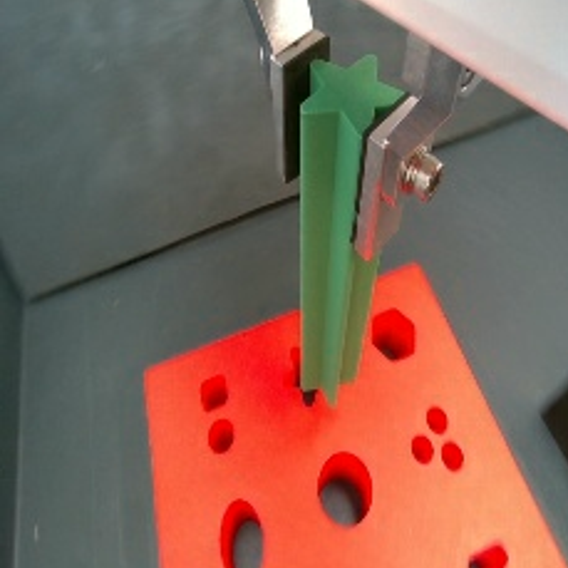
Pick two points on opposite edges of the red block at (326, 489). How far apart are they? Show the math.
Actual span ~ 22.8 cm
Edge pixels: (160, 555), (495, 423)
Apparent span = sqrt((495 - 160)**2 + (555 - 423)**2) = 360 px
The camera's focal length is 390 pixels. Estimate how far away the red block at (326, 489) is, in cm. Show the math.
Distance from the camera = focal length * actual span / apparent span = 390 * 22.8 / 360 = 24.7 cm
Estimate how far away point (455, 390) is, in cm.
28.1
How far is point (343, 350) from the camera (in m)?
0.21
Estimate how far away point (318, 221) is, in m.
0.15
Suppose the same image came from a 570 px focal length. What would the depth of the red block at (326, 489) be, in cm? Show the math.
Distance from the camera = focal length * actual span / apparent span = 570 * 22.8 / 360 = 36.1 cm
